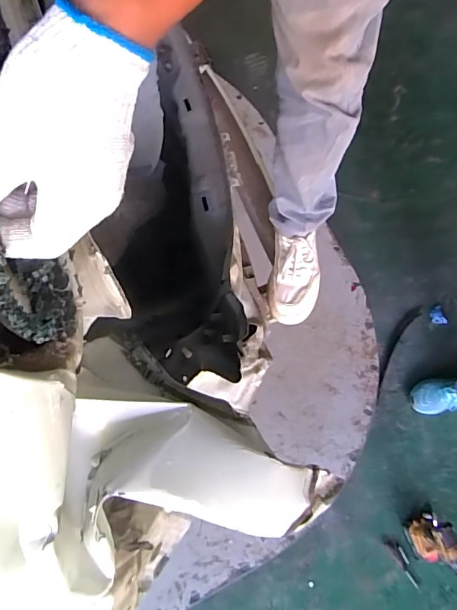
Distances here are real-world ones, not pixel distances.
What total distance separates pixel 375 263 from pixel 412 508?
84.0cm

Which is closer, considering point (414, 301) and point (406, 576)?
point (406, 576)

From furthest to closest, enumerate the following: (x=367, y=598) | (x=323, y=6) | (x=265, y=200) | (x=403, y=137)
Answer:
(x=403, y=137), (x=367, y=598), (x=265, y=200), (x=323, y=6)

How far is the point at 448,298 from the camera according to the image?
170.1cm

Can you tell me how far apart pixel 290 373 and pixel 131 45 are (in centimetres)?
127.0

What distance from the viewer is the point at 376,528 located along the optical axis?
140.2cm

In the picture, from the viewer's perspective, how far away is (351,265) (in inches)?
64.29

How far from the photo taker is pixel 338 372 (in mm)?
1465

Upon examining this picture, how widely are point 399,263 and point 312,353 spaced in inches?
22.06

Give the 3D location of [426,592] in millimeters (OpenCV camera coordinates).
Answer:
(590, 855, 1366)

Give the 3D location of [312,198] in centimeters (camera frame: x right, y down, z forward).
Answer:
(14.9, -18.7, 80.7)

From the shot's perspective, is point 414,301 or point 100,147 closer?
point 100,147

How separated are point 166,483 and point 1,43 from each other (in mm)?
369

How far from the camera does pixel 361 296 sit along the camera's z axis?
1.584 m

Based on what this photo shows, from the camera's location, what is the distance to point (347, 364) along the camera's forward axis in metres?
1.486

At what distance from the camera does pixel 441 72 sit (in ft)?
6.779

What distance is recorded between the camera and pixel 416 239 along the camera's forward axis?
1.790 m

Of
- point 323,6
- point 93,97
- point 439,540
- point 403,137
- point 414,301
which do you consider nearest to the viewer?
point 93,97

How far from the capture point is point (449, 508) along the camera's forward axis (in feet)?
4.773

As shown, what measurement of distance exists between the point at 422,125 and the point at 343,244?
0.677m

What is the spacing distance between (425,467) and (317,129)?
1276 mm

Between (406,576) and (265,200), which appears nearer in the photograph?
(265,200)

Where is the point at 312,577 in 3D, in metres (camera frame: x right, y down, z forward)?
(0.253, 0.818, 1.375)
